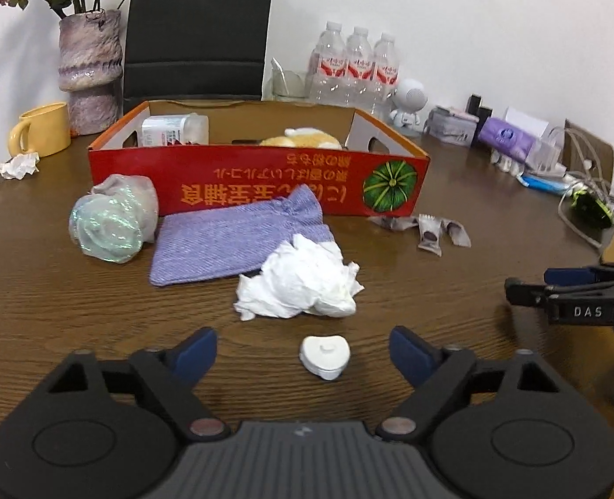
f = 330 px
Query: Would you say the iridescent wrapped ball @ (113, 224) is behind the white bottle @ (173, 129), depth-wise, from the camera's view?
a) No
b) Yes
Result: a
Query: Distance from camera: which is greater, the yellow plush toy @ (305, 138) or the crumpled white tissue @ (301, 284)?
a) the yellow plush toy
b) the crumpled white tissue
Result: a
Query: How far back from the lens is the black paper bag @ (196, 30)?
a) 22.2 centimetres
b) 44.8 centimetres
c) 11.0 centimetres
Result: b
Query: How far into the scene is the small white heart-shaped case @ (324, 356), counting from the camera?
a) 17.7 centimetres
b) 4.8 centimetres
c) 33.8 centimetres
d) 9.2 centimetres
Result: a
Query: is the red-and-orange cardboard box @ (258, 178) further away than 12 centimetres from cam
a) Yes
b) No
Result: a
Query: Which is further off, the purple cloth @ (235, 237) or the yellow mug @ (43, 130)?
a) the purple cloth
b) the yellow mug
Result: b
Query: How far back from the lens is the surface at (534, 188)?
a) 31.6 centimetres
b) 17.7 centimetres
c) 56.2 centimetres
d) 10.0 centimetres
Result: c
